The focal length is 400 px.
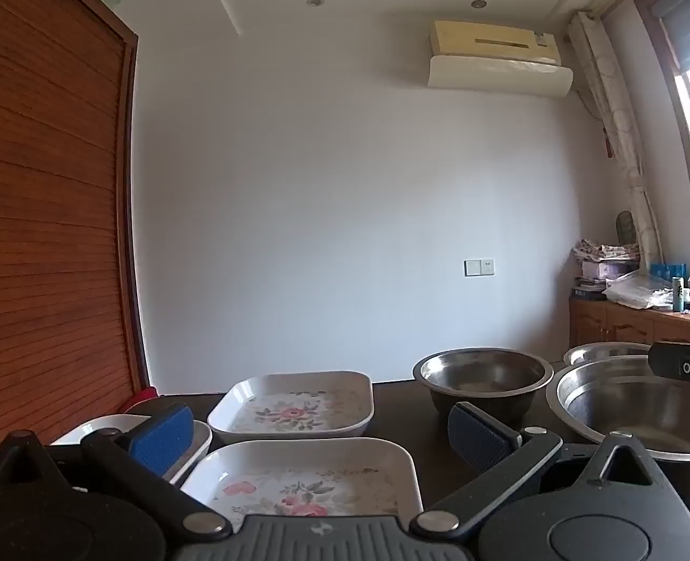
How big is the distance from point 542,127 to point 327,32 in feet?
4.23

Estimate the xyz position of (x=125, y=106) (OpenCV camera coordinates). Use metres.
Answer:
(-0.679, -0.565, 1.011)

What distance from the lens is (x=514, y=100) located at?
73.74 inches

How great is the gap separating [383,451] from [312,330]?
174.6 centimetres

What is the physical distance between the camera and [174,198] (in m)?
1.96

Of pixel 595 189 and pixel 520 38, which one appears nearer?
pixel 520 38

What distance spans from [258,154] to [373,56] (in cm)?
83.0

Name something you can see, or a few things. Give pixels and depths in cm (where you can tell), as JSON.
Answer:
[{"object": "dark table", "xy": [400, 408], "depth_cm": 34.9}, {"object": "wooden louvred wardrobe", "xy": [27, 211], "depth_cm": 62.2}, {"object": "plain white dish", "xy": [91, 427]}]

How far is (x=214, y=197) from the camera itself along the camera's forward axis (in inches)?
76.95

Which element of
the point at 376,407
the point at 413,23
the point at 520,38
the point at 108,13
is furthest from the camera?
the point at 413,23

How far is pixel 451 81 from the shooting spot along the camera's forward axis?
1806mm

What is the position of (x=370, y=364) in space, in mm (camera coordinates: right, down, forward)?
(133, 425, 1977)

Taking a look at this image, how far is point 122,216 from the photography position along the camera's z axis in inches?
40.26

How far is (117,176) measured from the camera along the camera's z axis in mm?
1005

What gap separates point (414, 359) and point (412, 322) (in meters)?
0.19

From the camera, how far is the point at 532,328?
1.94 meters

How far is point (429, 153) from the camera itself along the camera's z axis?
1913 mm

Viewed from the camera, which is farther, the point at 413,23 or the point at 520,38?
the point at 413,23
